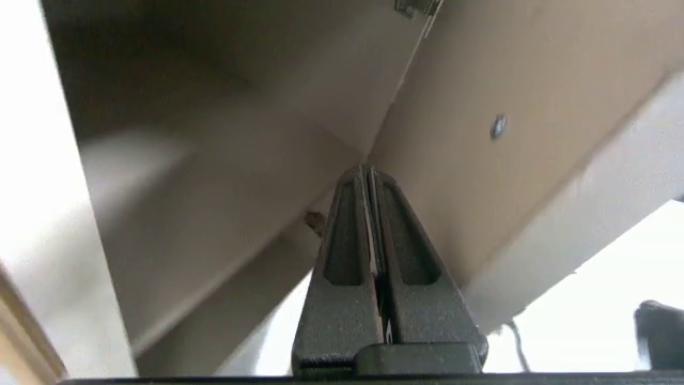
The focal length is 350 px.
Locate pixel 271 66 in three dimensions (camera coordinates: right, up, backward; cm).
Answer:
(-10.5, 20.1, -53.4)

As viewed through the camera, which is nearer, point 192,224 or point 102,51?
point 192,224

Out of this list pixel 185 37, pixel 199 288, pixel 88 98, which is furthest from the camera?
pixel 185 37

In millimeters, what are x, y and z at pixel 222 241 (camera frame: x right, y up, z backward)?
(-120, -45, -354)

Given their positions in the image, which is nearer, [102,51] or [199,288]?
[199,288]

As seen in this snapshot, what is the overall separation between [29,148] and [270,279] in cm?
52.7

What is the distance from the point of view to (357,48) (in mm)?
448

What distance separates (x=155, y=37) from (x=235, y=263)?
0.481m

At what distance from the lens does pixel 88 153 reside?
378 mm

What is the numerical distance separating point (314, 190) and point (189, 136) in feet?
0.579

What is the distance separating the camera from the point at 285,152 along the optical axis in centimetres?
48.1

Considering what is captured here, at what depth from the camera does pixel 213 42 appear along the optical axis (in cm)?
57.0

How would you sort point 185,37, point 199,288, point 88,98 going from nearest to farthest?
1. point 199,288
2. point 88,98
3. point 185,37

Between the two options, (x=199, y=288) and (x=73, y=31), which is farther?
(x=73, y=31)

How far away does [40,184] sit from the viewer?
0.343 ft

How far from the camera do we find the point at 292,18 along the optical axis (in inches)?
18.78

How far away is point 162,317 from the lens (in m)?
0.286

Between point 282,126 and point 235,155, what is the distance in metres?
0.102

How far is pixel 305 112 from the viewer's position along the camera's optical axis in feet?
1.785

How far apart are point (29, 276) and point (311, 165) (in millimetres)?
371

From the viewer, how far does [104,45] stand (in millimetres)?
541

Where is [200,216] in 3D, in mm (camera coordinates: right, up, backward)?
(-148, -20, -366)

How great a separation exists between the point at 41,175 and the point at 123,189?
0.952 feet
